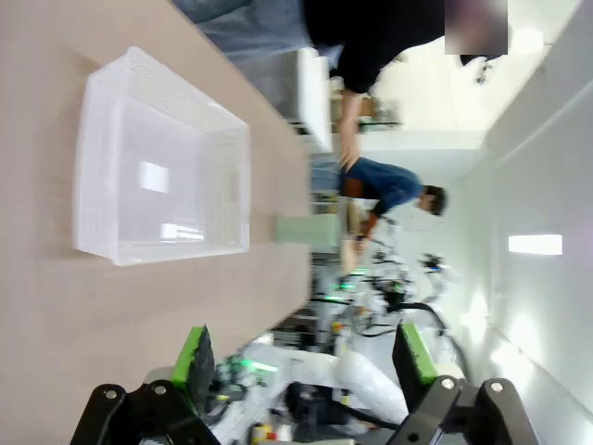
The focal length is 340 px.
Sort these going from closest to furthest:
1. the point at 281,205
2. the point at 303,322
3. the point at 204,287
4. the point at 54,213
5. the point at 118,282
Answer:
the point at 54,213, the point at 118,282, the point at 204,287, the point at 281,205, the point at 303,322

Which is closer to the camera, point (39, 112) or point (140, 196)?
point (39, 112)

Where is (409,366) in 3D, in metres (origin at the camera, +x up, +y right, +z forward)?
(-0.053, 0.046, 0.117)

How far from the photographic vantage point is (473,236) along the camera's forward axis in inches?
188.97

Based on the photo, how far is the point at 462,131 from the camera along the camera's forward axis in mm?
4233

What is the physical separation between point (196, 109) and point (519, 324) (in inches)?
157.52

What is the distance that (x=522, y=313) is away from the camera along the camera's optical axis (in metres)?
3.045

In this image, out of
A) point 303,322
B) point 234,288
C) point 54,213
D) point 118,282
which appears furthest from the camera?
point 303,322

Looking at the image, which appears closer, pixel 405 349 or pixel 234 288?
pixel 405 349

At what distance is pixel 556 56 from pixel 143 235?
10.882 ft

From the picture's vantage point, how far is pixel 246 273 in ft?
2.896

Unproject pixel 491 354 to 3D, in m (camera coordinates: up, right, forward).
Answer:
(-1.694, 2.750, 3.776)

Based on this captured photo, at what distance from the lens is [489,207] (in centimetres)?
411.8

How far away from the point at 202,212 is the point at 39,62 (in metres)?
0.359

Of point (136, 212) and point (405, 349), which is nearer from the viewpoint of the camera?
point (405, 349)

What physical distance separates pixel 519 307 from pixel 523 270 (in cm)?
43.5

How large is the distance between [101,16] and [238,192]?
1.143 ft

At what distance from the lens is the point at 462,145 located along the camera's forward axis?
422.4 centimetres

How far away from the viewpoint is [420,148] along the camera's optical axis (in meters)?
4.407

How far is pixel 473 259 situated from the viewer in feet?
15.637

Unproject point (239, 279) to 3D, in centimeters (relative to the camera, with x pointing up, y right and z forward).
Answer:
(-12.6, -12.5, 84.0)

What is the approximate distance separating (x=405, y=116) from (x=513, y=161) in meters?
1.734

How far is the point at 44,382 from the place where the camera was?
0.258m
